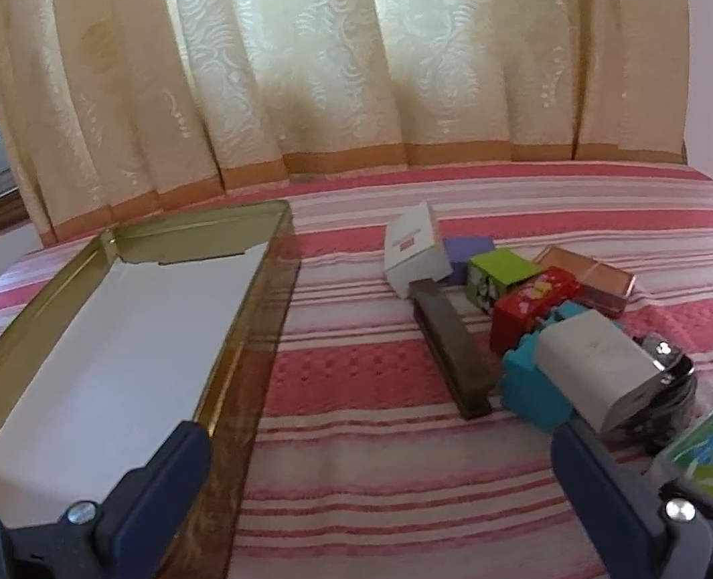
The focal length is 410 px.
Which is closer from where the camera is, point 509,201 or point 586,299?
point 586,299

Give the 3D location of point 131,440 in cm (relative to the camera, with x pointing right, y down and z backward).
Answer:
(-12.2, 7.9, -18.5)

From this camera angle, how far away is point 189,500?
3.52 inches

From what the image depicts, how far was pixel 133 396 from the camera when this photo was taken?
215 mm

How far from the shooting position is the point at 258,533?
145 millimetres

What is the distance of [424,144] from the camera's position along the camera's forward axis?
524 millimetres

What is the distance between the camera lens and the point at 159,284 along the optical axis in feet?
1.068

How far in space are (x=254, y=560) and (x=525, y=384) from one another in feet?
0.460

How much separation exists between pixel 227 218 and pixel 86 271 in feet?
0.464

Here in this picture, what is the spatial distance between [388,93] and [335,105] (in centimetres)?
6.8

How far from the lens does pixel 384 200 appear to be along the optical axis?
0.445 metres

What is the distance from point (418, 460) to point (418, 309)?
0.095 meters

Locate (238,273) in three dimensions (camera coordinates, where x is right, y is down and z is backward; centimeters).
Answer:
(-9.5, -1.4, -32.2)

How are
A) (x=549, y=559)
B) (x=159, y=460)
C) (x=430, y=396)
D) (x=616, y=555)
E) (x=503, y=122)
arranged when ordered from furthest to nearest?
1. (x=503, y=122)
2. (x=430, y=396)
3. (x=549, y=559)
4. (x=159, y=460)
5. (x=616, y=555)

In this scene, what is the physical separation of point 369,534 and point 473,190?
1.294ft

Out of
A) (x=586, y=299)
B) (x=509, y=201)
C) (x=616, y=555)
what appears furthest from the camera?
(x=509, y=201)

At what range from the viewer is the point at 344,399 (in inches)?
8.12

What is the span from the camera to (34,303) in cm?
24.3

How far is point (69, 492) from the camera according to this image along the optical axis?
0.154 metres

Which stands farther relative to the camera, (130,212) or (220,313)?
(130,212)

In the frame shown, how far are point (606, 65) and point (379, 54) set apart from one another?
325mm

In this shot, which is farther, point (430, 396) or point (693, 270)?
point (693, 270)

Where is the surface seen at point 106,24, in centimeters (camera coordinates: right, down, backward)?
(-32.5, -34.3, -37.0)
